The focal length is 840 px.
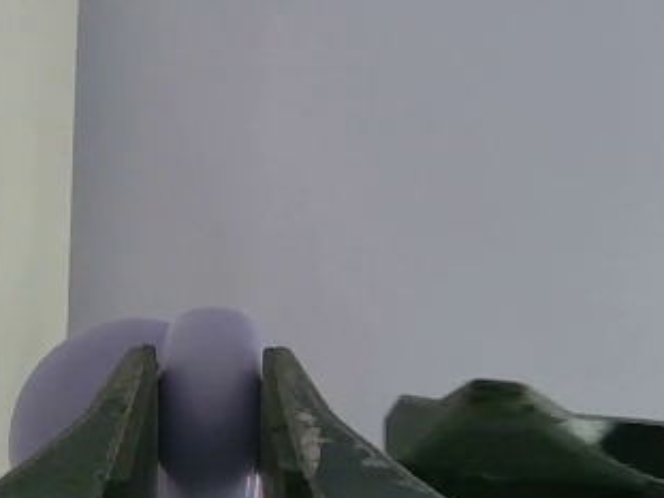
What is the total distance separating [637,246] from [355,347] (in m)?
0.291

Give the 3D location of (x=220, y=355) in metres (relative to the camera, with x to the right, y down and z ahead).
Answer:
(-0.020, 0.019, 0.145)

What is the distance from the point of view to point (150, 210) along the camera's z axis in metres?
0.807

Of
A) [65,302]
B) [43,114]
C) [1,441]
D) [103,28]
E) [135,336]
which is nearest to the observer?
[135,336]

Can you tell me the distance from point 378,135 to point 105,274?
0.986 feet

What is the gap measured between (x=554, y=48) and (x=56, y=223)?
50.2 cm

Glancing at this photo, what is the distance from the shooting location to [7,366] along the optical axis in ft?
1.806

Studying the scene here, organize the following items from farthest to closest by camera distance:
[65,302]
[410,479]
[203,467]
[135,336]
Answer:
[65,302], [135,336], [203,467], [410,479]

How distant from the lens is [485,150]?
836 mm

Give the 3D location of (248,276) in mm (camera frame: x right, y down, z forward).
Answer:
(-83, 27, 818)

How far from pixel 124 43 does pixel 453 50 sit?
320mm

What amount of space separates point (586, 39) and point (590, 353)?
1.001 ft

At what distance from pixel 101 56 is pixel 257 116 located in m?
0.164

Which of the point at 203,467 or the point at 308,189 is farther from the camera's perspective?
the point at 308,189

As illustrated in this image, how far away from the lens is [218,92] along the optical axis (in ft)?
2.657

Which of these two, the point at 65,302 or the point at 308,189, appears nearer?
the point at 65,302

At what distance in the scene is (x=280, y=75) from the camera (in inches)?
32.09

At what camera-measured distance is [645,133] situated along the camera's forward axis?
0.850 metres

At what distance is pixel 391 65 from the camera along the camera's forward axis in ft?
2.706

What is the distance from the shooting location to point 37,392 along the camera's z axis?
0.514ft

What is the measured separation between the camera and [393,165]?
0.828 meters

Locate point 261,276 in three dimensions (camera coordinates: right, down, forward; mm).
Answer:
(-70, 27, 819)
